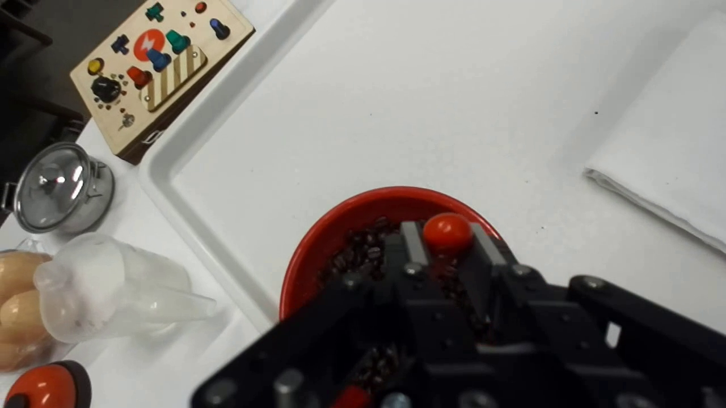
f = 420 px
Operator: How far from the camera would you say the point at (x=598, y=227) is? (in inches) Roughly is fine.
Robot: 12
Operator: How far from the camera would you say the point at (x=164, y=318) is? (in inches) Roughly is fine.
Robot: 12
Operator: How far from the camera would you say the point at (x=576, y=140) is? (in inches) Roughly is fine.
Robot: 12
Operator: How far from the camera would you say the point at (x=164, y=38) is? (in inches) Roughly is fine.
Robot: 18
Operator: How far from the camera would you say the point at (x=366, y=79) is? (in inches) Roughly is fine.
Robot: 15
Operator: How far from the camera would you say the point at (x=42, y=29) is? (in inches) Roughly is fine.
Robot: 69
